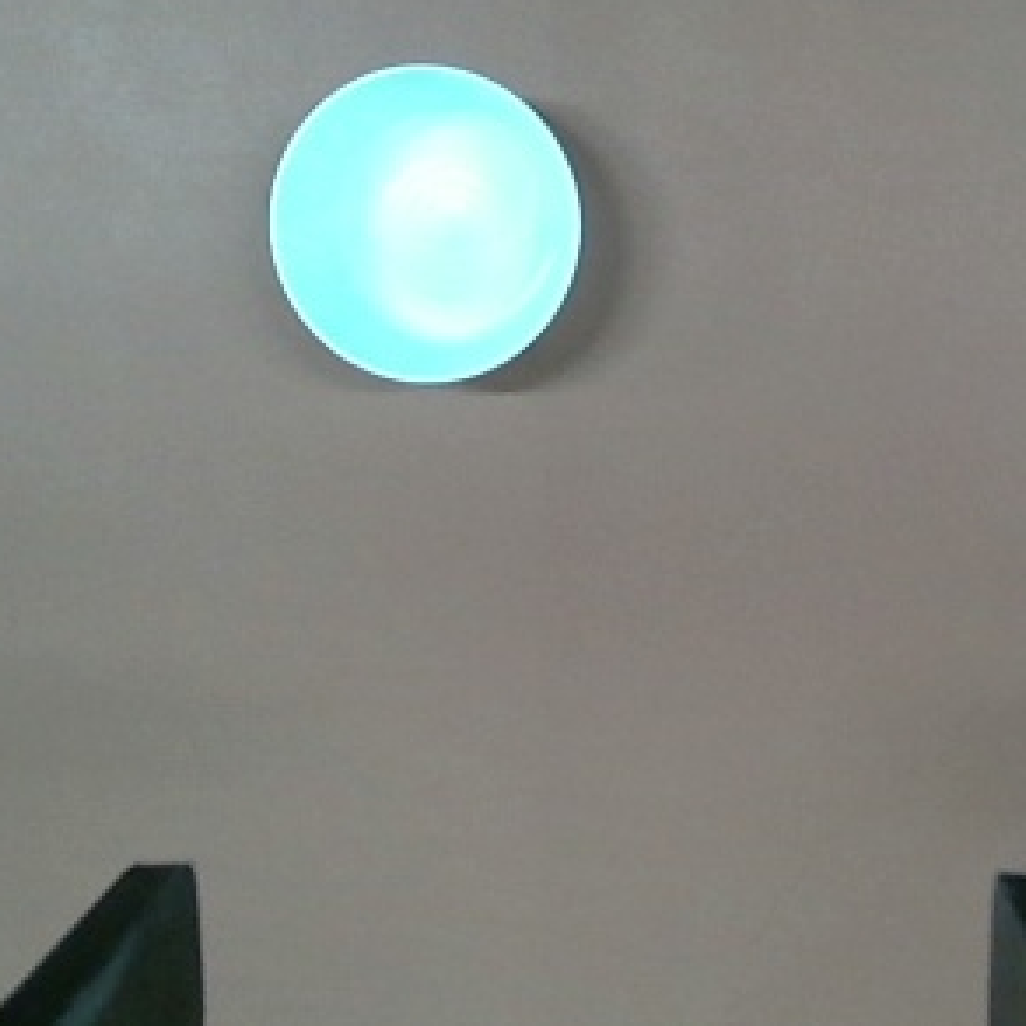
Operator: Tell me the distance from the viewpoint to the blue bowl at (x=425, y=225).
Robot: Roughly 21.7 inches.
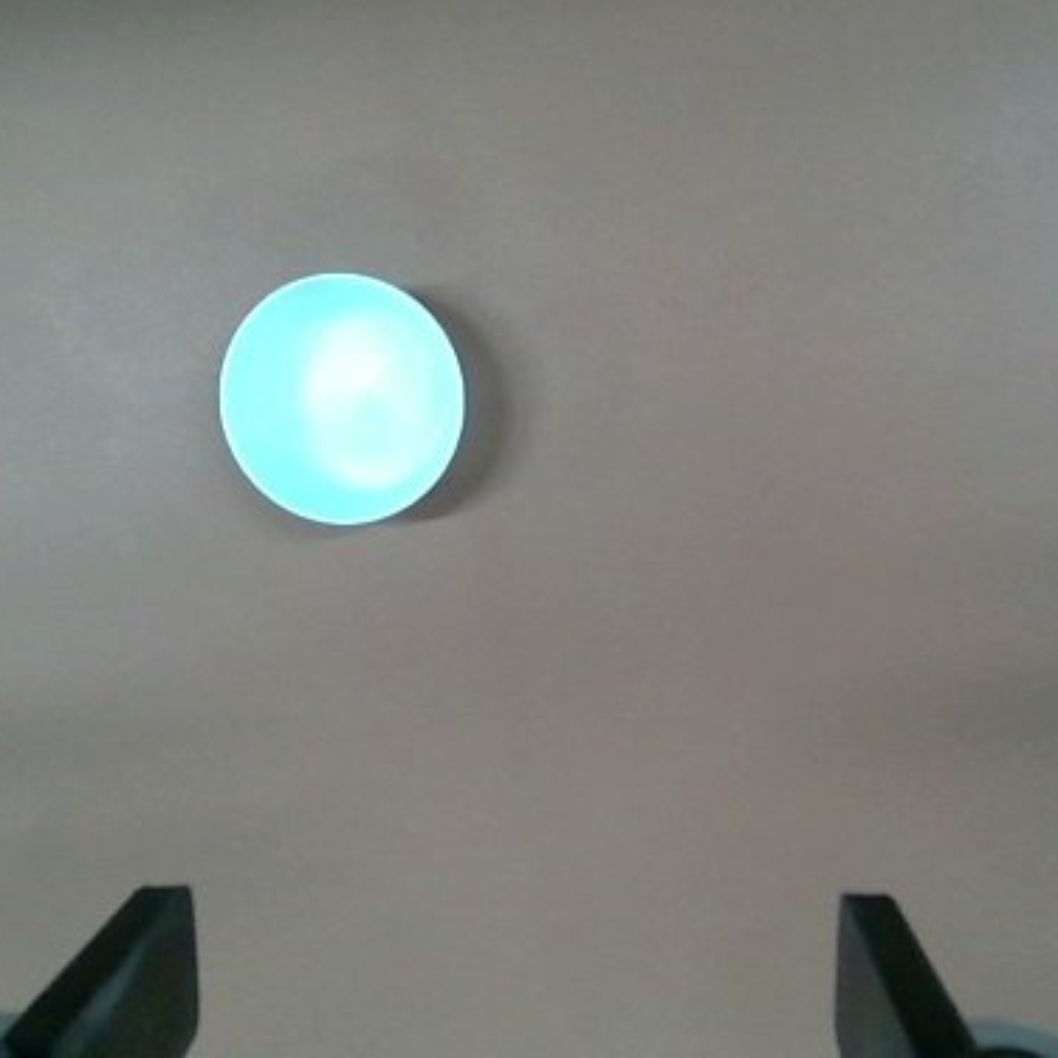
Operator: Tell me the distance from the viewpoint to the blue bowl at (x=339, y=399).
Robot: Roughly 22.1 inches.
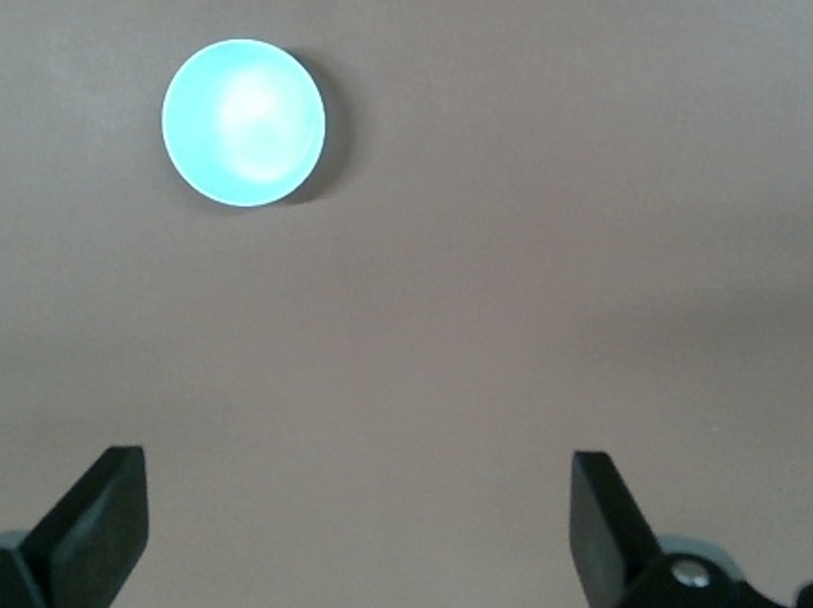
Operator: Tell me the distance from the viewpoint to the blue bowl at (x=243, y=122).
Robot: Roughly 22.1 inches.
